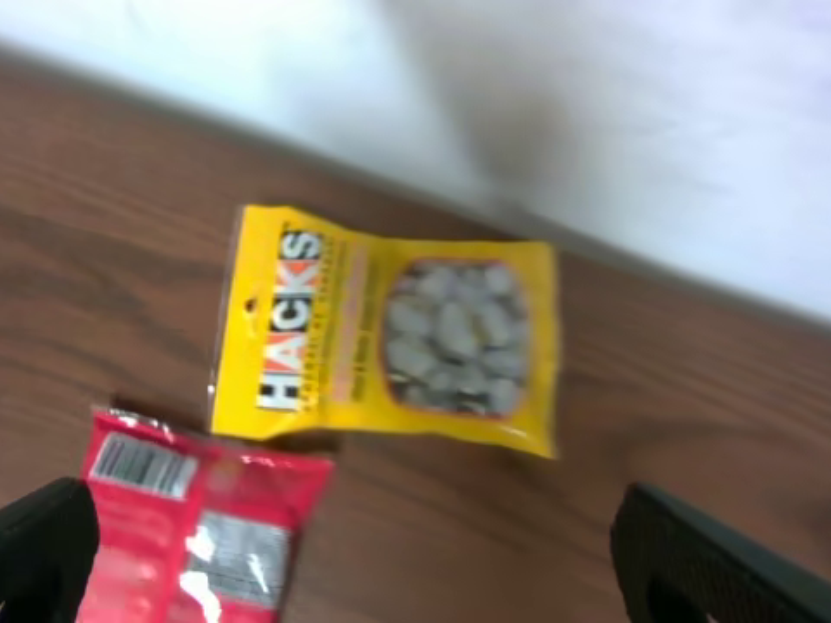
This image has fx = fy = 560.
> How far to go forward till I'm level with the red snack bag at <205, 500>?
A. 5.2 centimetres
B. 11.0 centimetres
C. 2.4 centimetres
B
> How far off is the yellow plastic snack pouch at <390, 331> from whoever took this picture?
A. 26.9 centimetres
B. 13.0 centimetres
A
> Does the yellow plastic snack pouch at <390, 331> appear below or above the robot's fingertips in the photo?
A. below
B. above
B
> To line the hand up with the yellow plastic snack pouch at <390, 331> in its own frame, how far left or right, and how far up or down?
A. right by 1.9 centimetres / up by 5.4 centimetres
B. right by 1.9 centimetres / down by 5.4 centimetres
B
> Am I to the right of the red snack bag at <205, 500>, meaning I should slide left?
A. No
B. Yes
B
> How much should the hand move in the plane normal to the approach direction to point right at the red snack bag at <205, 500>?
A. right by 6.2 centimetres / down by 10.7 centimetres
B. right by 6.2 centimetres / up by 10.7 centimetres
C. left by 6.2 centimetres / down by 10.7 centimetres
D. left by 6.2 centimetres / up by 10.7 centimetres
C
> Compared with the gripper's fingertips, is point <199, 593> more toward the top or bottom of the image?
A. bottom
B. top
A
